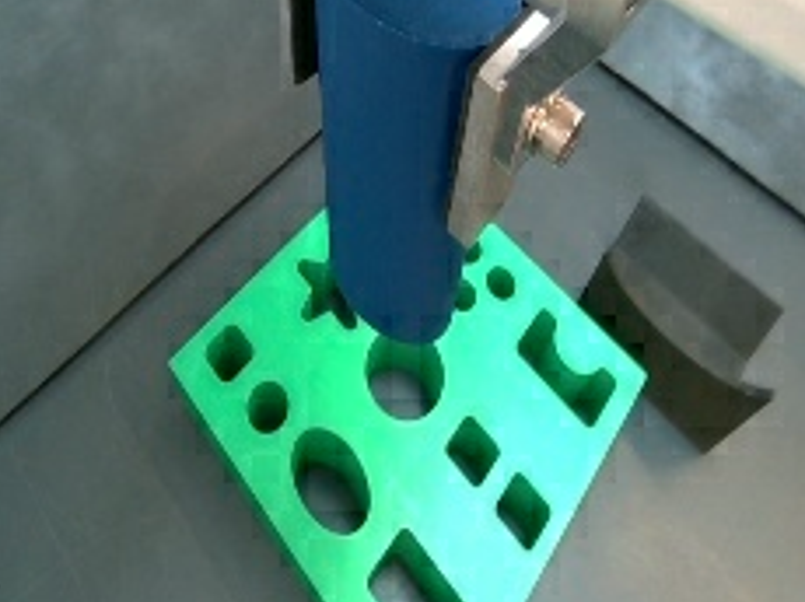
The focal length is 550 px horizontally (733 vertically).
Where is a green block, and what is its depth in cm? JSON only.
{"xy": [463, 502], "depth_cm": 33.1}
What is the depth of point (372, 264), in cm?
17.5
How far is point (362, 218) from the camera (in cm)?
16.4
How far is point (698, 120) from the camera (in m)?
0.561
